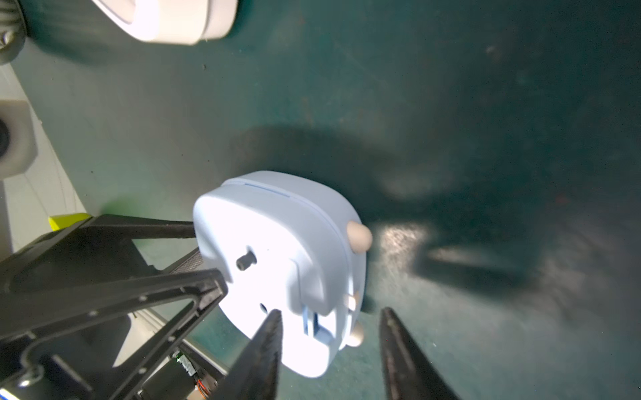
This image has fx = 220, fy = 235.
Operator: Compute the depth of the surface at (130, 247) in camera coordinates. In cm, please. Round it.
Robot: Maybe 15 centimeters.
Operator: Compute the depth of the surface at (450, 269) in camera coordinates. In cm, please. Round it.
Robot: Maybe 10 centimeters.
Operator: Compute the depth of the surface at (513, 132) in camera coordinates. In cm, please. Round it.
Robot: Maybe 7 centimeters.
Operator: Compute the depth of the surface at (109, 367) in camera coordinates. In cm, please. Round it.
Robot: Maybe 11 centimeters.
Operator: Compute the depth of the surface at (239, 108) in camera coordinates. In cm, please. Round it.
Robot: Maybe 13 centimeters.
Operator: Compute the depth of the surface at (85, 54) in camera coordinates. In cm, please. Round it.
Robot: Maybe 22 centimeters.
